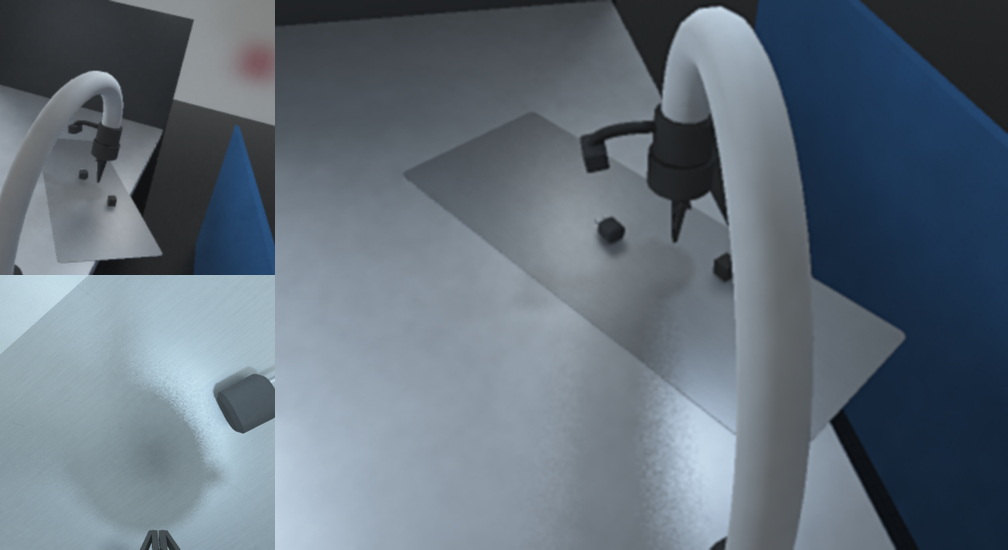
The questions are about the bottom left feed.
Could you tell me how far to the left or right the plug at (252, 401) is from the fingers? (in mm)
Just about 53 mm right.
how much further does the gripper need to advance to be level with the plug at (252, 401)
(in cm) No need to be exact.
1 cm ahead.
